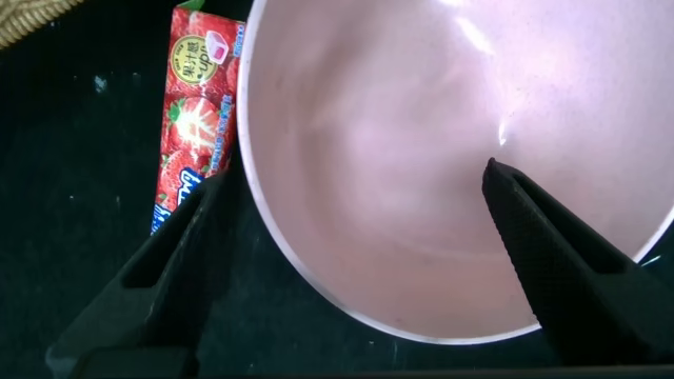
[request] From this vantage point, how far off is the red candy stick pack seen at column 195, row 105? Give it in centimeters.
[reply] 13 cm
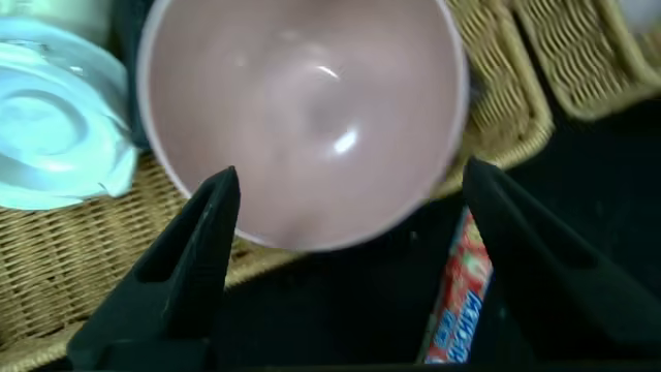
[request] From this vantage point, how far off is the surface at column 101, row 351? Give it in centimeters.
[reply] 6 cm
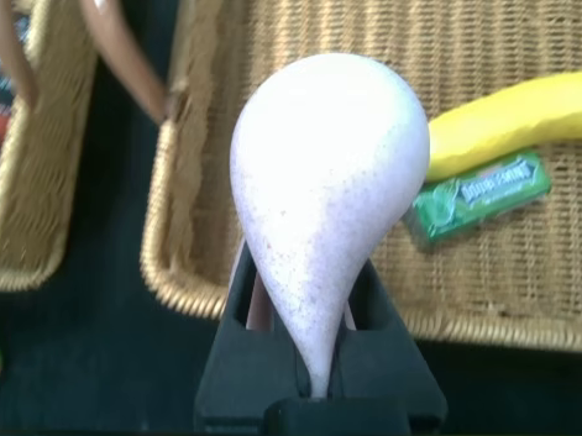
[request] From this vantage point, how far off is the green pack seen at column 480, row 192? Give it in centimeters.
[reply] 24 cm
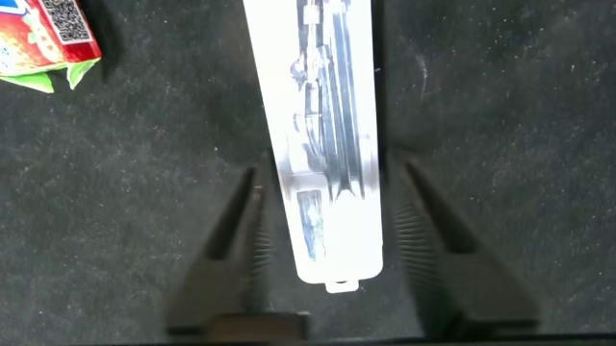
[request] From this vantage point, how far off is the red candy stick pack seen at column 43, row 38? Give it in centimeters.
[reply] 8 cm
